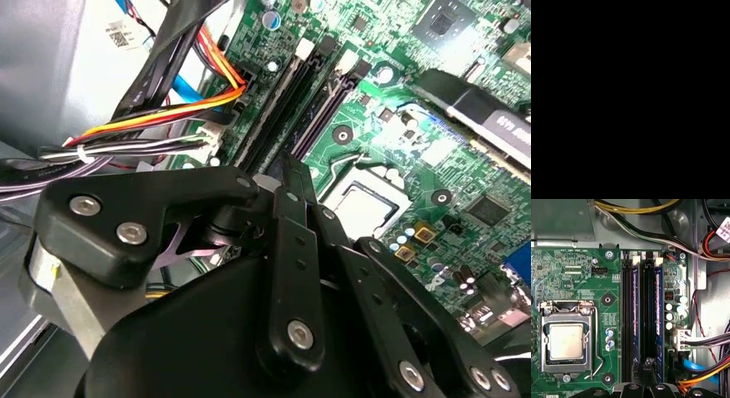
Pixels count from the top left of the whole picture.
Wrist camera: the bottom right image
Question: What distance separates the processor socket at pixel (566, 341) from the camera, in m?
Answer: Depth: 0.194 m.

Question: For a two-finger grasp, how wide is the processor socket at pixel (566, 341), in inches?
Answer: Around 1.2 in across.

